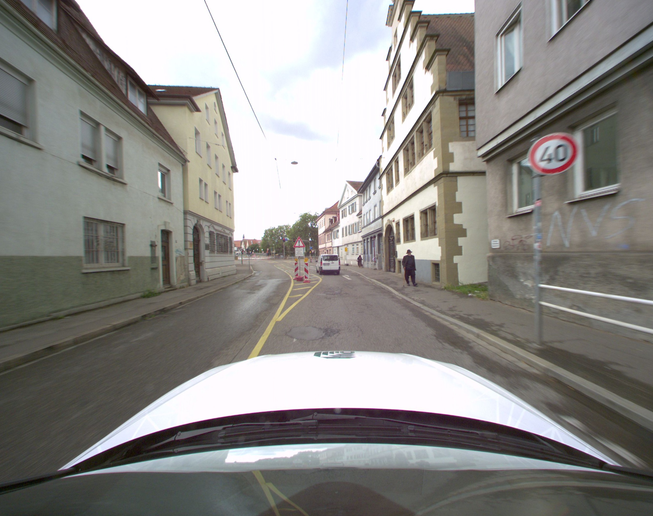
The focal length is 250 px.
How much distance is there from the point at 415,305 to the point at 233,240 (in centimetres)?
2230

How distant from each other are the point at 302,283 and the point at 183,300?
6.86m

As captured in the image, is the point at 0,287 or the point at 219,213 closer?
the point at 0,287

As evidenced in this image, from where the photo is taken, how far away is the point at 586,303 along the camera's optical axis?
14.7ft

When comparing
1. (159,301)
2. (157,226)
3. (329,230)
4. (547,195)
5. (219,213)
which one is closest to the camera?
(547,195)

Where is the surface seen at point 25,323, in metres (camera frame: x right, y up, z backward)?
(-7.05, -1.52, -5.98)

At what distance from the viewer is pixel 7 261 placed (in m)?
5.71

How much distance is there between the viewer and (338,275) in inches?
880

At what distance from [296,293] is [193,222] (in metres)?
9.33

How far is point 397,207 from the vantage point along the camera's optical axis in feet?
53.5

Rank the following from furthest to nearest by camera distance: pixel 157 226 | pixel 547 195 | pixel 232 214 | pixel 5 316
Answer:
pixel 232 214 > pixel 157 226 > pixel 5 316 > pixel 547 195

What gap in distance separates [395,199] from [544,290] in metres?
12.6

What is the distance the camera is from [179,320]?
6.71 meters

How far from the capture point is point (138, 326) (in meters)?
6.35

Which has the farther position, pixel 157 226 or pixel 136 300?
pixel 157 226

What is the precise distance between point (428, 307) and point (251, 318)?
5023 mm

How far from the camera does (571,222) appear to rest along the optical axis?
15.5 ft

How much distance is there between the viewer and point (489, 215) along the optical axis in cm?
717

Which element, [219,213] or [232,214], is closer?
[219,213]

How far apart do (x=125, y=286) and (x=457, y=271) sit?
12831 millimetres

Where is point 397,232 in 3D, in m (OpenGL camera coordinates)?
(4.93, 1.74, -17.14)

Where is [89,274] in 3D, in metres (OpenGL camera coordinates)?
(-7.33, -0.51, -7.85)

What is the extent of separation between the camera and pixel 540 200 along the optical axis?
5417 millimetres
